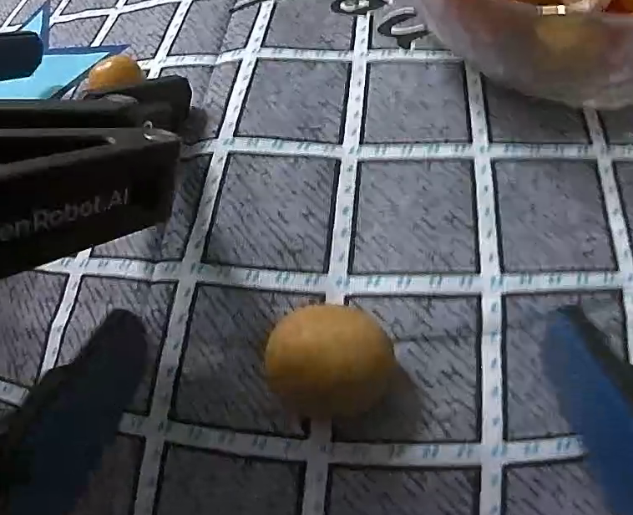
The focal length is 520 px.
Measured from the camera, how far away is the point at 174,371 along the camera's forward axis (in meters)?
0.125

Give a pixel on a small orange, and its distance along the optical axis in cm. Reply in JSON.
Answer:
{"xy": [113, 73], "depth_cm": 15.7}

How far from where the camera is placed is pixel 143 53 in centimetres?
18.6

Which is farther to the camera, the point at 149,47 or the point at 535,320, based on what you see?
the point at 149,47

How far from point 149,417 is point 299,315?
4.9 centimetres

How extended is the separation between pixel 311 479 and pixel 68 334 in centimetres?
7.7

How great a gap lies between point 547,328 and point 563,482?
39 mm

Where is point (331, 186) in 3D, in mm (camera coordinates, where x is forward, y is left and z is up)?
(145, -4, 20)

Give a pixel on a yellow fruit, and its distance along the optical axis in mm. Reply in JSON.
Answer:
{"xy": [328, 359], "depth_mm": 101}

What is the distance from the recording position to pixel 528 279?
0.124 meters

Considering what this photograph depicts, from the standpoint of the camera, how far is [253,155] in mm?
153

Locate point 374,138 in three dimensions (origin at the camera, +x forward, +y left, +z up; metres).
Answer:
(0.151, -0.017, 0.036)

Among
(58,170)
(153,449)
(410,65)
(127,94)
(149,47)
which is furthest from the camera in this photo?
(149,47)

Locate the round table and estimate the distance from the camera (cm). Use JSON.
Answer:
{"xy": [439, 187], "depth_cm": 14.0}

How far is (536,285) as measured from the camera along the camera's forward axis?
123mm

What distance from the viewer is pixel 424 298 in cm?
12.6

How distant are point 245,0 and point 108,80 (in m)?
0.072

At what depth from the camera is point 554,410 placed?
0.355 feet

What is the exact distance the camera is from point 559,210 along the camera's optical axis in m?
0.131

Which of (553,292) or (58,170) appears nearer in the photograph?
(58,170)
